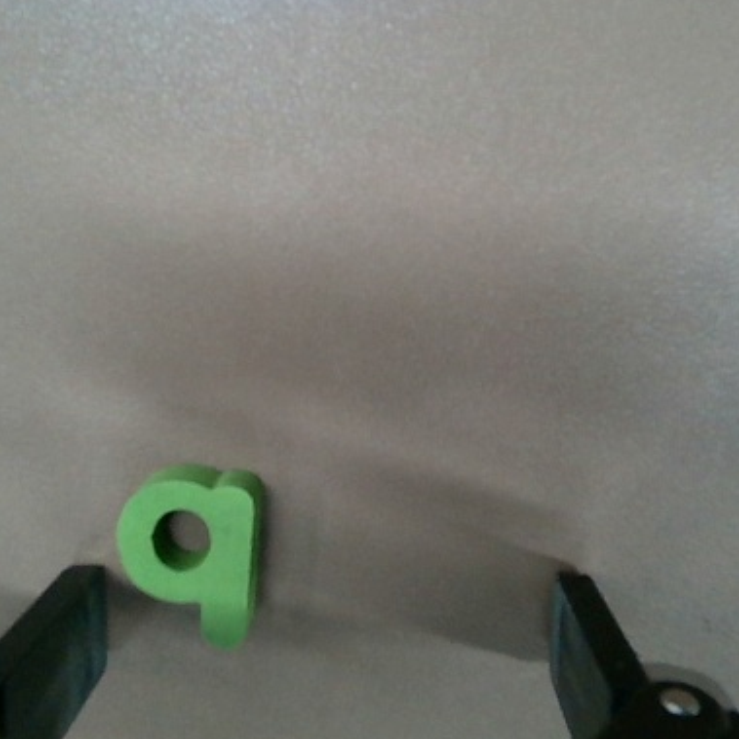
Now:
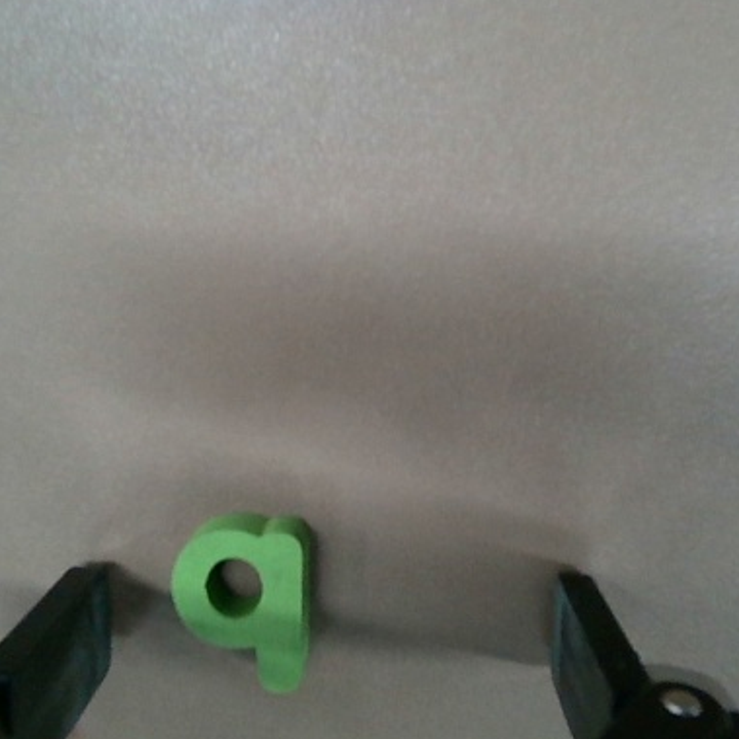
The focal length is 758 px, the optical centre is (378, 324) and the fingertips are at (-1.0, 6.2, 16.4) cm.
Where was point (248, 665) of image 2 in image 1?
[191, 620]
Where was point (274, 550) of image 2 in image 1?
[224, 503]
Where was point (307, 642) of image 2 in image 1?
[254, 600]
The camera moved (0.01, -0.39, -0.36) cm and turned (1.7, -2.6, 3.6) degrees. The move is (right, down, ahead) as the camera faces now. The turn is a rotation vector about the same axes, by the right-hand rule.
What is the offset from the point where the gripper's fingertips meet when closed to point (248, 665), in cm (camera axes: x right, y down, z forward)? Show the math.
In image 1: (191, 620)
Lens distortion: small, but the point shifts too little to triangulate reliably
Estimated depth ≈ 14.9 cm
Right of the camera = (x - centre x) · depth / focal length = (248 - 378) · 14.9 / 758 = -2.6 cm
Down from the camera = (y - centre y) · depth / focal length = (665 - 324) · 14.9 / 758 = 6.7 cm
From the fingertips = (right, down, depth) - fingertips = (-2.6, 6.7, 14.9) - (-1.0, 6.2, 16.4) = (-1.6, 0.5, -1.5) cm
Between the fingers? yes
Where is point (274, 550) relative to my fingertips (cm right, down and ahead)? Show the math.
In image 1: (224, 503)
Lens distortion: small
Without the rotation = (224, 503) rotated by (-1.7, 2.6, -3.6) degrees = (271, 534)
Parallax in y = 534 - 550 = -16 px
Pixels from centre = 534 - 324 = 210 px
Depth = (focal length · move down - pixels from centre · move ahead) / parallax = (758 · (-0.39) - 210 · (-0.36)) / (-16) = (-295.62 - (-75.6)) / (-16) = -220.02 / (-16) = 13.8 cm
Right of the camera = (x - centre x) · depth / focal length = (274 - 378) · 13.8 / 758 = -1.9 cm
Down from the camera = (y - centre y) · depth / focal length = (550 - 324) · 13.8 / 758 = 4.1 cm
From the fingertips = (right, down, depth) - fingertips = (-1.9, 4.1, 13.8) - (-1.0, 6.2, 16.4) = (-0.9, -2.1, -2.6) cm
Between the fingers? no
